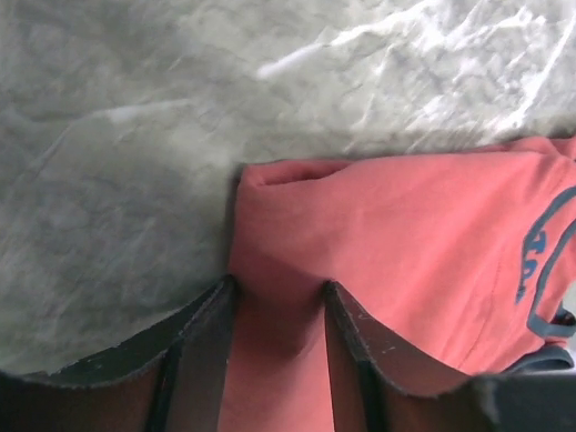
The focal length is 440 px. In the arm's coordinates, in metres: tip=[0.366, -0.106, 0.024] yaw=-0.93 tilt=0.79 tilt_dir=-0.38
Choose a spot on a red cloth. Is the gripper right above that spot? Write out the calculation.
Red cloth: pixel (441, 225)
Where the gripper would land: (271, 284)
Offset right in the image ≈ 0.089 m
Offset up in the image ≈ -0.003 m
Image right, in the arm's axes = (cos(yaw), sin(yaw)) = (cos(-0.93), sin(-0.93)) = (0.598, -0.802)
Image up, in the arm's axes = (-sin(yaw), cos(yaw)) = (0.802, 0.598)
Move = offset right * image right + offset up * image up = 0.089 * (0.598, -0.802) + (-0.003) * (0.802, 0.598) = (0.051, -0.073) m
Target = tip + move = (0.366, -0.106) + (0.051, -0.073) = (0.417, -0.179) m
Length of the move = sqrt(0.051^2 + (-0.073)^2) = 0.089 m
Lined up (within 0.02 m)? 0.089 >= 0.02, so no
